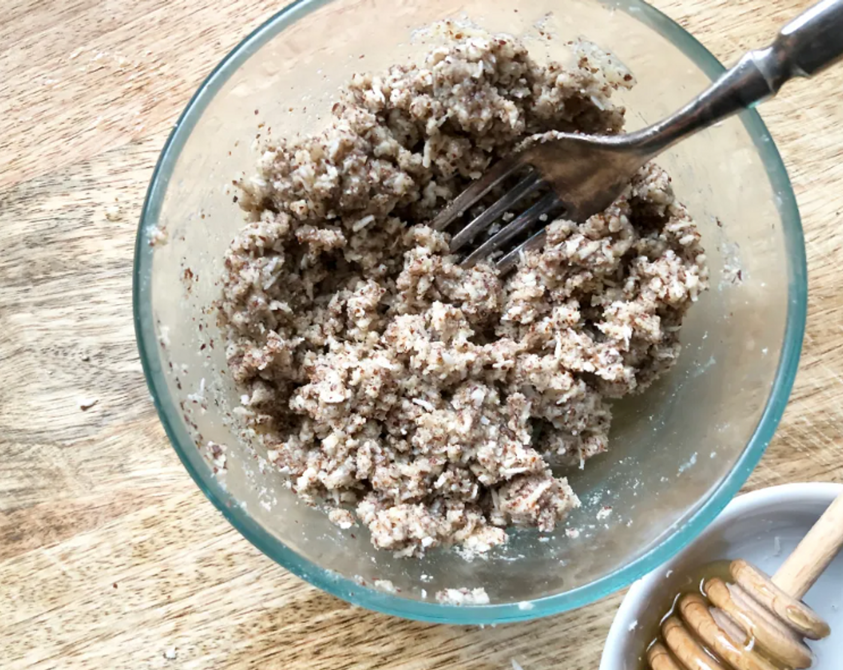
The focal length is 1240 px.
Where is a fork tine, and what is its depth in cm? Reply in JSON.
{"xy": [514, 228], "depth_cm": 31.4}
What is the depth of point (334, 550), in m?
0.309
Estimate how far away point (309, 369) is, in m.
0.313
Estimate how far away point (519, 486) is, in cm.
30.1
